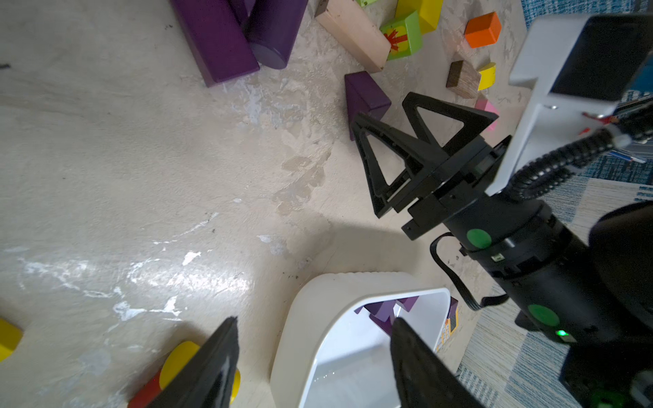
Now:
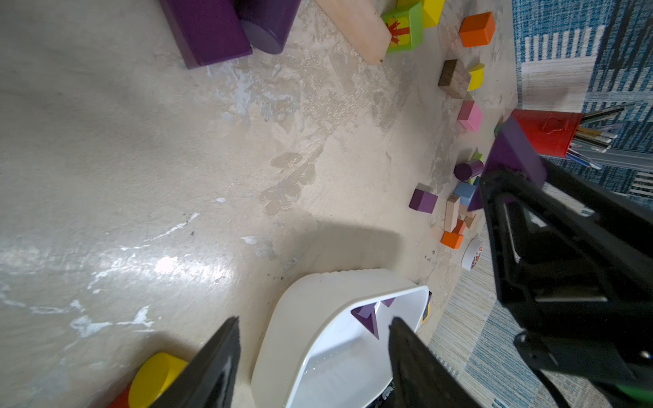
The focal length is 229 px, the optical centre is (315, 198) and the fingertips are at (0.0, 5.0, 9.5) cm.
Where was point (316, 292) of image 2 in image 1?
[328, 290]
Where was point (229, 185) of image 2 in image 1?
[244, 187]
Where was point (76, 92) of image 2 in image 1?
[120, 111]
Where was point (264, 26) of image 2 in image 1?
[269, 46]
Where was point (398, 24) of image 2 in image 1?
[396, 33]
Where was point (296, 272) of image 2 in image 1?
[310, 272]
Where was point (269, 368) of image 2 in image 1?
[285, 366]
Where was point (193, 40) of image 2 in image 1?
[211, 63]
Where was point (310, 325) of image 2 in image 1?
[321, 322]
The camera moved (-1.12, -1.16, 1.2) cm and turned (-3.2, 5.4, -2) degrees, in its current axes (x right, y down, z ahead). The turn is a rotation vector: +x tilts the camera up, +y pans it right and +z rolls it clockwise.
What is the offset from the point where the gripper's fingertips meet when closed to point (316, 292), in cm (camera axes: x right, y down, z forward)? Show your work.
Same point in image 1: (328, 290)
Lens distortion: small
With the camera's turn undone = (328, 290) rotated by (3.2, -5.4, 2) degrees = (303, 275)
Disparity in y = 275 - 292 = -17 px
Pixels from centre = 275 - 198 = 77 px
Depth = (focal length * move down - pixels from centre * move ahead) / disparity = (229 * (-1.16) - 77 * 1.2) / (-17) = (-265.64 - 92.4) / (-17) = -358.04 / (-17) = 21.1 cm
Right of the camera ≈ 0.0 cm
Down from the camera ≈ 8.2 cm
From the fingertips = (right, down, depth) - fingertips = (0.0, 8.2, 21.1) - (0.0, 5.0, 9.5) = (0.0, 3.2, 11.6) cm
Would the fingertips close on that exact spot? no
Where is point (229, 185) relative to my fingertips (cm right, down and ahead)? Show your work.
Same point in image 1: (244, 187)
Lens distortion: small
With the camera's turn undone = (244, 187) rotated by (3.2, -5.4, 2) degrees = (220, 171)
Disparity in y = 171 - 185 = -14 px
Pixels from centre = 171 - 198 = -27 px
Depth = (focal length * move down - pixels from centre * move ahead) / disparity = (229 * (-1.16) - (-27) * 1.2) / (-14) = (-265.64 - (-32.4)) / (-14) = -233.24 / (-14) = 16.7 cm
Right of the camera = (x - centre x) * depth / focal length = (229 - 315) * 16.7 / 229 = -6.3 cm
Down from the camera = (y - centre y) * depth / focal length = (185 - 198) * 16.7 / 229 = -0.9 cm
From the fingertips = (right, down, depth) - fingertips = (-6.3, -0.9, 16.7) - (0.0, 5.0, 9.5) = (-6.3, -5.9, 7.2) cm
Would the fingertips close on that exact spot? no
